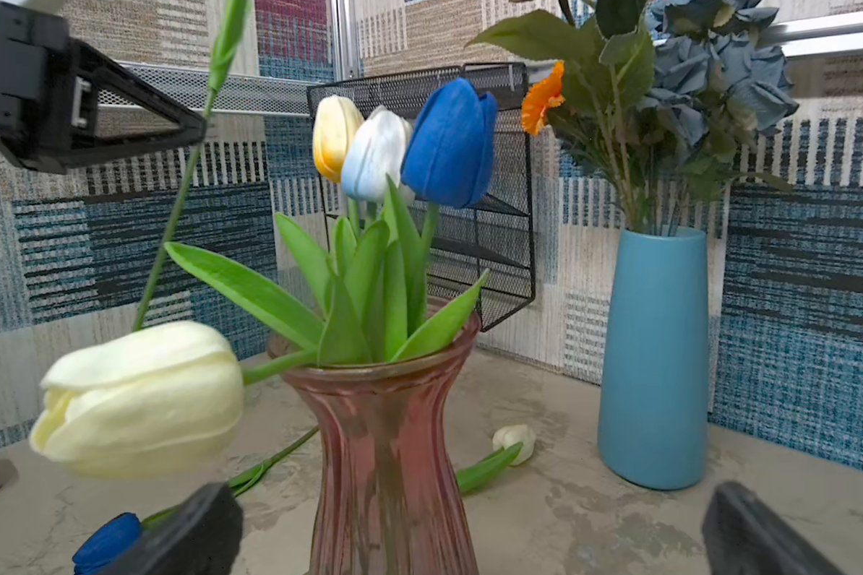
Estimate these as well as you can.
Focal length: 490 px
Suppose a robot labels objects in order along a horizontal pass, and the tall blue vase gets a later label than the blue tulip at pixel (x=447, y=167). Did it start at the left or right?
left
Suppose a robot drags the tall blue vase a little to the right. Relative to the image, is that toward the centre or away from the centre?
away from the centre
Suppose scene points in front of the lens get negative z values. Which object's z is the maximum of the two, the blue tulip at pixel (x=447, y=167) or the tall blue vase?
the blue tulip
